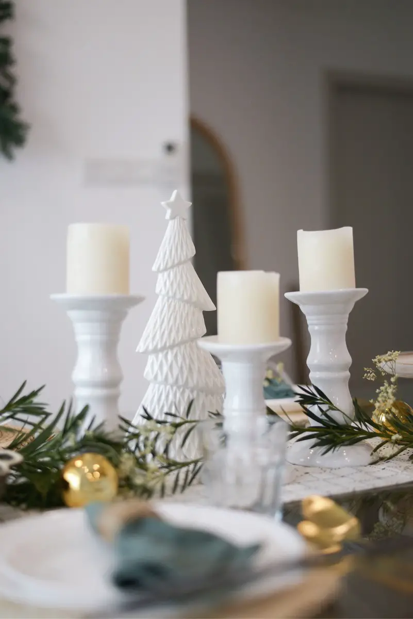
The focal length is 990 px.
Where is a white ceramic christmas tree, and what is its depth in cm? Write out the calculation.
Location: (178, 332)
Edge pixels: (174, 191), (185, 455)
Span in the image = sqrt((185 - 174)**2 + (455 - 191)**2) = 264 px
Actual span ~ 31.3 cm
Depth = focal length * actual span / span in the image = 990 * 31.3 / 264 = 117.4 cm
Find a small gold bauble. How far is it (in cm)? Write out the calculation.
Location: (88, 479)
Edge pixels: (62, 492), (115, 470)
Span in the image = sqrt((115 - 62)**2 + (492 - 470)**2) = 57 px
Actual span ~ 5.6 cm
Depth = focal length * actual span / span in the image = 990 * 5.6 / 57 = 97.3 cm
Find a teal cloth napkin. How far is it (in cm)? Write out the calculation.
Location: (168, 553)
Edge pixels: (95, 531), (250, 560)
Span in the image = sqrt((250 - 95)**2 + (560 - 531)**2) = 158 px
Actual span ~ 12.5 cm
Depth = focal length * actual span / span in the image = 990 * 12.5 / 158 = 78.3 cm
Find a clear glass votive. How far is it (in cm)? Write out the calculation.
Location: (245, 465)
Edge pixels: (241, 430), (251, 510)
Span in the image = sqrt((251 - 241)**2 + (510 - 430)**2) = 81 px
Actual span ~ 7.6 cm
Depth = focal length * actual span / span in the image = 990 * 7.6 / 81 = 92.9 cm
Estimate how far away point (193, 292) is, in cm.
119.2
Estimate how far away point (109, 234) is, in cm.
109.5
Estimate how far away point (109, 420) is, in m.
1.08
